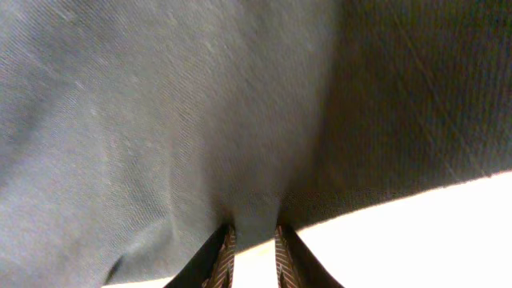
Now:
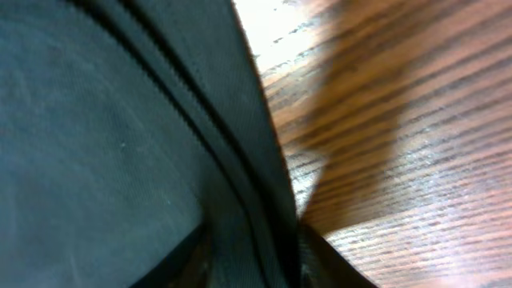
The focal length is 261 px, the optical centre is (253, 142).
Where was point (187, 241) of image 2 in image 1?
on the gripper
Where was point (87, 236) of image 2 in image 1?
out of view
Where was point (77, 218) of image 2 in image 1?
out of view
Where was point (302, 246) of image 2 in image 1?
on the gripper
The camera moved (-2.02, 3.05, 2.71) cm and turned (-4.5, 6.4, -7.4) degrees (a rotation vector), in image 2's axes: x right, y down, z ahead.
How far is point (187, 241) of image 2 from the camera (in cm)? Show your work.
Match in image 1: it moves with the camera, so can't triangulate
Estimated depth ≈ 7.6 cm
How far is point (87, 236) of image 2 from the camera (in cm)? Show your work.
Match in image 1: out of view, so can't triangulate
Estimated depth ≈ 11.6 cm
